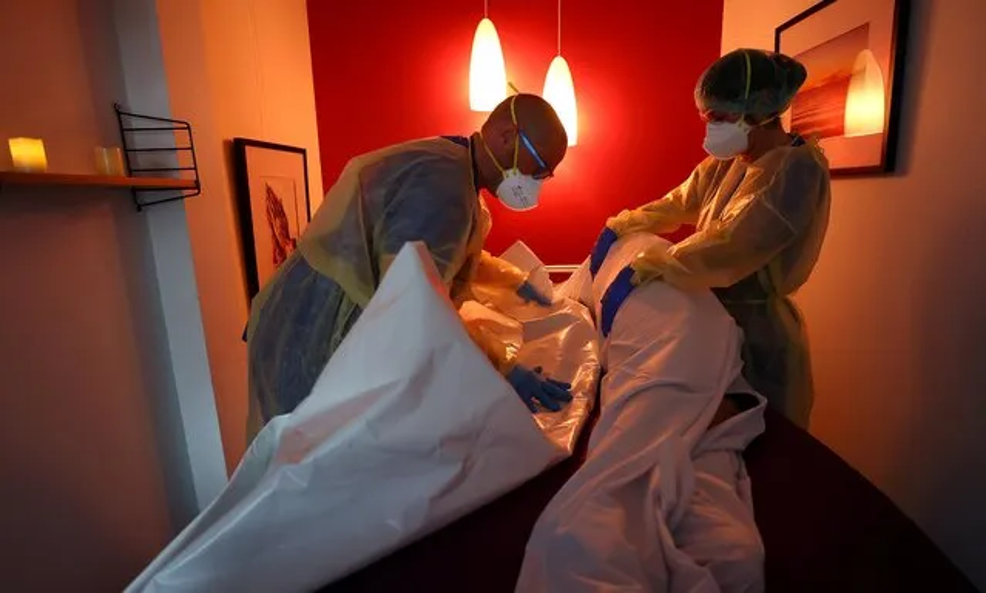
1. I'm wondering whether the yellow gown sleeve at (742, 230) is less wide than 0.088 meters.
nope
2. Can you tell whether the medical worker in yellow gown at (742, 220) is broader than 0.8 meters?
nope
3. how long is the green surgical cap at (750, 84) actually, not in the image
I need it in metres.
0.27 meters
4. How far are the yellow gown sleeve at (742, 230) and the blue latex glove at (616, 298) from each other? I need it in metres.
0.33 meters
